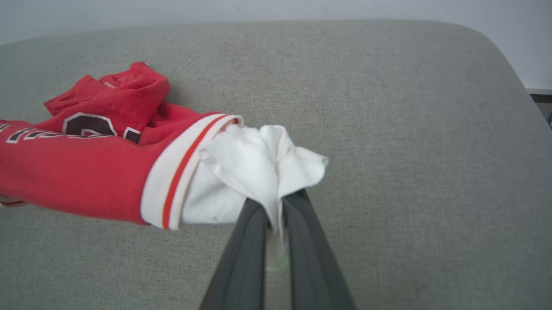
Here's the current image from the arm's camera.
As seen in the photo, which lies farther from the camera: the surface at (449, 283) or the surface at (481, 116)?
The surface at (481, 116)
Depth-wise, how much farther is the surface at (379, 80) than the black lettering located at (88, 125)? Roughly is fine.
8 cm
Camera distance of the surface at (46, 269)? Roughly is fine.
20 cm
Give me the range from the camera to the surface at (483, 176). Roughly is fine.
21 cm
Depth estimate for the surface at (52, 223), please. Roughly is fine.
21 cm
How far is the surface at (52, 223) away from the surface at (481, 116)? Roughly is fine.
50 cm
